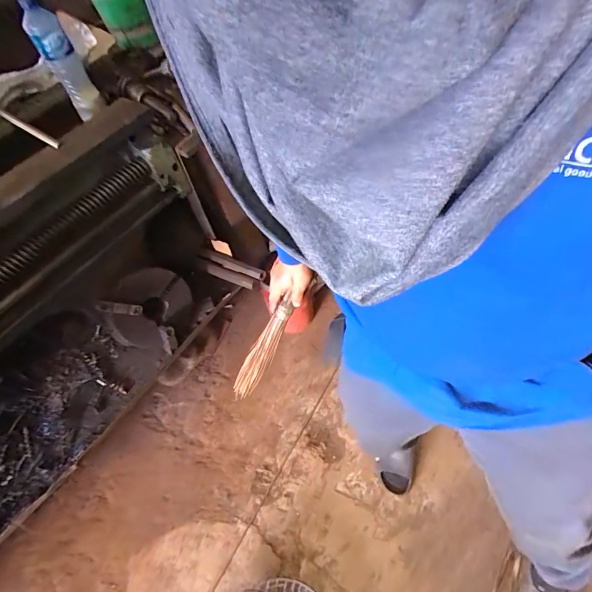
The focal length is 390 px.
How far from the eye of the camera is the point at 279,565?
104.5cm

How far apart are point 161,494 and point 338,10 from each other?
4.517 feet

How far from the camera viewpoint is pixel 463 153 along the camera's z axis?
0.441 feet

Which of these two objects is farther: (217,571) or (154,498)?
(154,498)

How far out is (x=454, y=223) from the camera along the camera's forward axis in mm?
150

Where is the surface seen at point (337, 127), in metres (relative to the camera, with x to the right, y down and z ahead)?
(0.016, -0.064, 0.147)

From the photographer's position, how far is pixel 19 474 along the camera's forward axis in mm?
1035

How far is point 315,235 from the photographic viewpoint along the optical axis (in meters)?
0.213

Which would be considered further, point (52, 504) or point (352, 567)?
point (52, 504)

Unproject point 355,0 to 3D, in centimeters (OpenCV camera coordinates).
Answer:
(2.1, -10.3, 13.6)

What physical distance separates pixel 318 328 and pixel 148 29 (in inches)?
42.46

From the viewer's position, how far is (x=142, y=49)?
1154mm

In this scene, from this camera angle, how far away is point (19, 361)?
1.080m

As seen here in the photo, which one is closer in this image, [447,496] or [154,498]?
[447,496]

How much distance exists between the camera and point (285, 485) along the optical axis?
45.69 inches

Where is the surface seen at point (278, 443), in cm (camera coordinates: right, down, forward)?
(-5.4, 47.2, 123.6)

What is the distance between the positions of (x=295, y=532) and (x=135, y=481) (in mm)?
541

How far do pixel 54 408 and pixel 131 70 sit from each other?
97.5cm

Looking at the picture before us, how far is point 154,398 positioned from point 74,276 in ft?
1.792

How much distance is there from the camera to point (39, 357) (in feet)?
3.761

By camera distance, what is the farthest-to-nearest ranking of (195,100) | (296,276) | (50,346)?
(50,346), (296,276), (195,100)

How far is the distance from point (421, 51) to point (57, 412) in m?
1.291

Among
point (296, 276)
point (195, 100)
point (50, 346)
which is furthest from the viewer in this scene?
point (50, 346)
